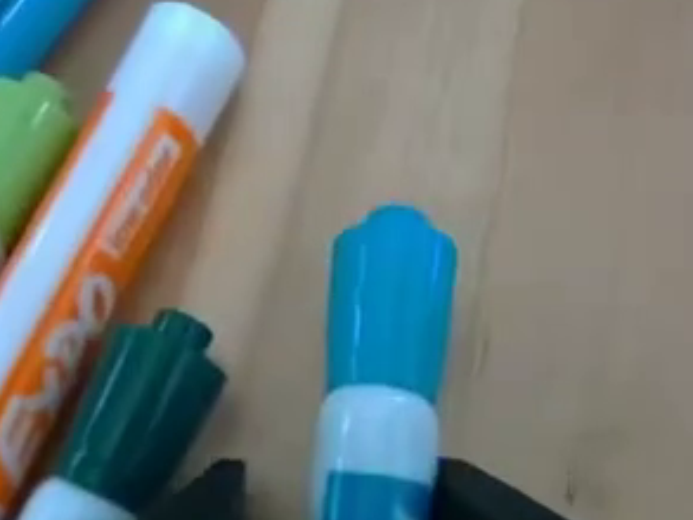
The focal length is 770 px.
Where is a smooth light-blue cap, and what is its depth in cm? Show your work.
Pixel: (391, 310)
Endpoints: (330, 294), (450, 308)
Size in the image = sqrt((450 - 330)^2 + (308 - 294)^2) = 121 px
Actual size ≈ 1.4 cm
Distance = focal length * actual size / size in the image = 770 * 1.4 / 121 = 8.9 cm
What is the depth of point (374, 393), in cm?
8.4
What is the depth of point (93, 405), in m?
0.089
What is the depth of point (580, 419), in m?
0.092
